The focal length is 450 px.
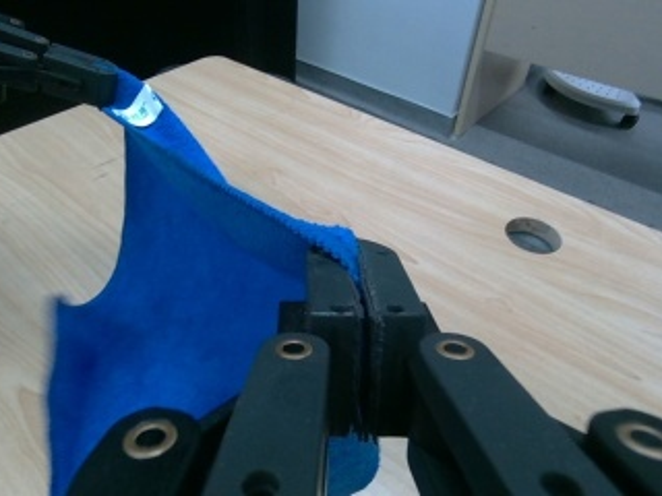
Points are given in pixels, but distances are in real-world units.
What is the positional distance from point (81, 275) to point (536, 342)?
366mm

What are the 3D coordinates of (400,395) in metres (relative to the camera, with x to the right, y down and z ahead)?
(0.012, 0.026, 0.079)

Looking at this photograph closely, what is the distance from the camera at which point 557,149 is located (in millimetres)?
1628

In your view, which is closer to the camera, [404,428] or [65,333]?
[404,428]

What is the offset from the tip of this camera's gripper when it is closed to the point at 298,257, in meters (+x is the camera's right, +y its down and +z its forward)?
(-0.012, -0.004, 0.020)

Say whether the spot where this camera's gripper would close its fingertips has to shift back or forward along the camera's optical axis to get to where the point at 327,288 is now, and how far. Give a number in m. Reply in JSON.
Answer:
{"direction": "back", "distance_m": 0.025}

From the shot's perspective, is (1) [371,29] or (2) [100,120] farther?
(1) [371,29]

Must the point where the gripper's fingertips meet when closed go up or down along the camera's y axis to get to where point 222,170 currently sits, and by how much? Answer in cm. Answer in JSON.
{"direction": "up", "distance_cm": 9.0}

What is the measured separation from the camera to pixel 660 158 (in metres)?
1.610

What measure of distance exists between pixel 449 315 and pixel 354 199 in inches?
6.21

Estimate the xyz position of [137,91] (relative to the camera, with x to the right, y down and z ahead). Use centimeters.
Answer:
(-12.3, -9.9, 27.8)

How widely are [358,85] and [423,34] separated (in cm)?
33.1

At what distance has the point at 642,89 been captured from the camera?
1269 millimetres

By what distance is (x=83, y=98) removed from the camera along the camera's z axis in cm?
26.6

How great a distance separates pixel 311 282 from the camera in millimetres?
89

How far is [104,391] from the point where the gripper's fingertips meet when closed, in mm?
241

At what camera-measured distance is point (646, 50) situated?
121.5cm

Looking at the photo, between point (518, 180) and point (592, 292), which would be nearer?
point (592, 292)

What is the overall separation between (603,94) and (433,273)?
5.650ft

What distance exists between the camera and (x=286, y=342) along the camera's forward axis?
0.232ft

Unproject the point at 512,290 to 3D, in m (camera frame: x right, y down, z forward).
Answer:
(0.148, 0.035, 0.377)

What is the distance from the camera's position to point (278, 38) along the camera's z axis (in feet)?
5.238

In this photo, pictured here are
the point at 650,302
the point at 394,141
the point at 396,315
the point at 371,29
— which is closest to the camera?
the point at 396,315

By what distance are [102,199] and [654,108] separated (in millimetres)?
2152

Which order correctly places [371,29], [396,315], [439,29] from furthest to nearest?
[371,29]
[439,29]
[396,315]

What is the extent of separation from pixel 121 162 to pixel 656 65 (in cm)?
136.6

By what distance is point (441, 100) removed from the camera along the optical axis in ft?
5.324
